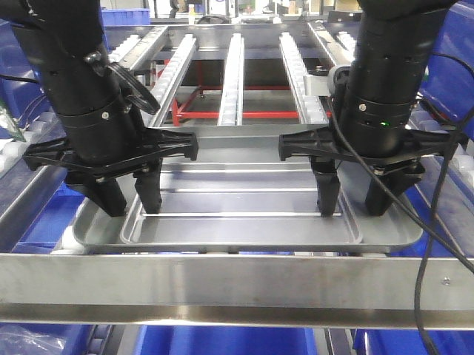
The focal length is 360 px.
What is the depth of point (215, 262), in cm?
32.1
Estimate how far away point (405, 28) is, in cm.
25.6
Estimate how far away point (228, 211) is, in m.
0.400
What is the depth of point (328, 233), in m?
0.367
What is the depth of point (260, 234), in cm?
36.8
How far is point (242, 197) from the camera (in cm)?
41.7
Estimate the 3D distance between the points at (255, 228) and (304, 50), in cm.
90.9
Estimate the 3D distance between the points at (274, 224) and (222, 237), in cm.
5.7
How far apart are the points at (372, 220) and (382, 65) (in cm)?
17.5
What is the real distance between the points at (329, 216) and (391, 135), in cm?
11.3
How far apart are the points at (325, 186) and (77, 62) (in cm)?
24.4
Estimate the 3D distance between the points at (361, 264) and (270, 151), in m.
0.231
